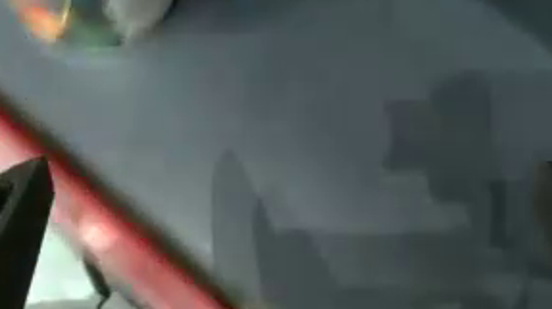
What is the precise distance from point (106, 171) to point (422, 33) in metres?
0.132

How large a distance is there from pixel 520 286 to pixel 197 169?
0.124m

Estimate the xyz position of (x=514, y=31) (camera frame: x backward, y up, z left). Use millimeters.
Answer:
(-244, 46, -90)

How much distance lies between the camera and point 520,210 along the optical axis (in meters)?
0.229

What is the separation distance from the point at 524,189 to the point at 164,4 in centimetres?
15.1

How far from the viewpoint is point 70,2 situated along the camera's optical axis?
0.676ft

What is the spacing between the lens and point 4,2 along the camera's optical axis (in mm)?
255

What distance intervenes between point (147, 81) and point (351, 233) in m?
0.097

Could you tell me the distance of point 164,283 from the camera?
0.762 ft

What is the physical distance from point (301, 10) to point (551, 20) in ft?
0.311

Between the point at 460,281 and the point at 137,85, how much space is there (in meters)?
0.141

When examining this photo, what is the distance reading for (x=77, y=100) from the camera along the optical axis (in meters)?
0.243

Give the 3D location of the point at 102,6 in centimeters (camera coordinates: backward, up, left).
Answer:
(-21.6, 5.0, 5.9)

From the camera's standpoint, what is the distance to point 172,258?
0.230 meters

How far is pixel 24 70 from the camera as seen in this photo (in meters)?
0.247

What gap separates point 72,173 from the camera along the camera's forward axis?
0.238 meters

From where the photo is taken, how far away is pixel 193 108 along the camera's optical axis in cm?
24.2

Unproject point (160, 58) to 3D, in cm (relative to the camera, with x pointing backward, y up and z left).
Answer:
(-24.7, 3.7, 4.5)
